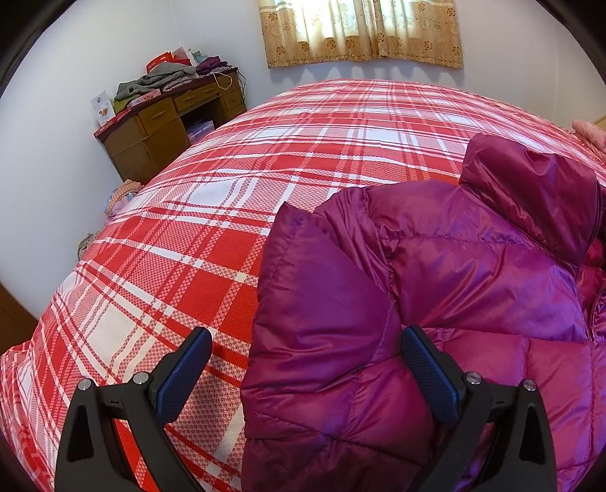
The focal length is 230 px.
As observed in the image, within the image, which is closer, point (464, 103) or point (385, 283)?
point (385, 283)

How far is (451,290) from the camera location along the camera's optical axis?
93 mm

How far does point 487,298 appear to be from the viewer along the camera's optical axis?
3.30 inches

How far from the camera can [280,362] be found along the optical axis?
0.258 ft

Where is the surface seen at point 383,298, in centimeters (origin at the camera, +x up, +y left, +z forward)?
(-1.8, -3.6, 10.1)

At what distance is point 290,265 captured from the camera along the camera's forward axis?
0.098m

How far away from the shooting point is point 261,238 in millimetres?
160

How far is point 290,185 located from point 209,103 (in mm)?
1875

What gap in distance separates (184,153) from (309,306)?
1.389 ft

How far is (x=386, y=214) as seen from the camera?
120 mm

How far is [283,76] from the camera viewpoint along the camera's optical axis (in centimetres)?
148.5

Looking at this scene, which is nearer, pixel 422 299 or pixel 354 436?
pixel 354 436

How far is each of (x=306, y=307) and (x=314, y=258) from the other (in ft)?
0.073

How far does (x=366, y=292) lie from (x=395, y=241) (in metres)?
0.034

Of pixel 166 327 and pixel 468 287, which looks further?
pixel 166 327

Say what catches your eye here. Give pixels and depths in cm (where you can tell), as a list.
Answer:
- patterned curtain (360, 31)
- bare red plaid bedspread (182, 235): 17.7 cm
- standing collar (531, 197)
- wooden desk (163, 125): 104.8 cm
- purple puffer jacket (474, 265): 9.1 cm

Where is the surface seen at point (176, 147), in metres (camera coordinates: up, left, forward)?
(0.723, 0.818, 1.200)

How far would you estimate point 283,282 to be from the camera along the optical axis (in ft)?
0.309
